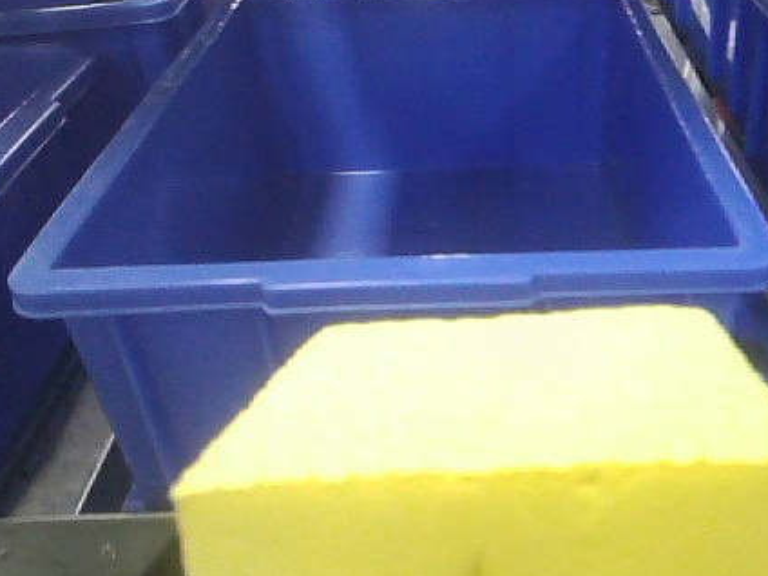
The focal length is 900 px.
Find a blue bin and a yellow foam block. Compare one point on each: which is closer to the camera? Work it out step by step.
Blue bin: pixel (415, 151), depth ≈ 87.4 cm
Yellow foam block: pixel (500, 551), depth ≈ 7.6 cm
Compare the depths: 7.6 < 87.4
Closer: yellow foam block
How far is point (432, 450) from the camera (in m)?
0.076
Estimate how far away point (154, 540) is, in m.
0.449
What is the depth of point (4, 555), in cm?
48.6
